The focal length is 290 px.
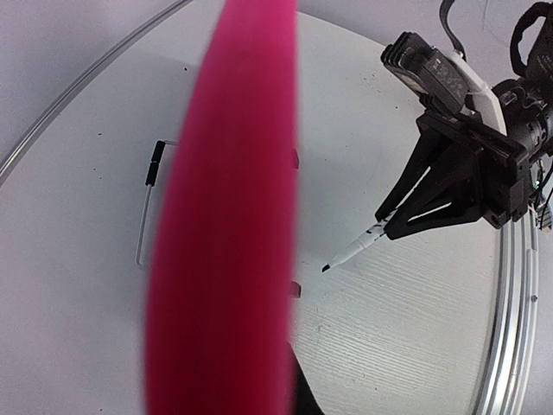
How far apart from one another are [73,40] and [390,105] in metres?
0.551

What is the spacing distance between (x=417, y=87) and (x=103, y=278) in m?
0.335

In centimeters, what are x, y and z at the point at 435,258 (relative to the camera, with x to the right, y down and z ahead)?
(21.7, 7.3, 33.7)

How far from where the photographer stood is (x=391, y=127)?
426mm

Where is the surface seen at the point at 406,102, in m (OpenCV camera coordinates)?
(0.243, -0.176, 0.461)

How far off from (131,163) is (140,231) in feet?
0.307

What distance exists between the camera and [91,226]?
0.302 meters

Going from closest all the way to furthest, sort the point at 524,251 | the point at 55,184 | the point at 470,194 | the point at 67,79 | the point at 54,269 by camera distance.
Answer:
the point at 470,194 < the point at 54,269 < the point at 55,184 < the point at 524,251 < the point at 67,79

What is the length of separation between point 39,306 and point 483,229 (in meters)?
0.607

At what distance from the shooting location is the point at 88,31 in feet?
1.273

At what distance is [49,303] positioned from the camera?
0.254 meters

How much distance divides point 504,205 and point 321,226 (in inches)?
8.17

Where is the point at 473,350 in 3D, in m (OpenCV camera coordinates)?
(0.266, 0.193, 0.284)

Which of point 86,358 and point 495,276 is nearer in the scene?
point 86,358

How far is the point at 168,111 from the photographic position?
387 millimetres

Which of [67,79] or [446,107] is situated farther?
[67,79]

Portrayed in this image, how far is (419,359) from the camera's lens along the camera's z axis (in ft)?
0.910

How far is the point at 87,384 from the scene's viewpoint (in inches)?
8.90

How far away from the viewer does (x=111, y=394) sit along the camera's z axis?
22.6 cm

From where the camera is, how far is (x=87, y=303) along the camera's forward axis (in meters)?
0.264

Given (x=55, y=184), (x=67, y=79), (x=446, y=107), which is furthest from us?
(x=67, y=79)

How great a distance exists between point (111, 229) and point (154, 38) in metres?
0.376

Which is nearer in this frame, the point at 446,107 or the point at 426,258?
the point at 446,107
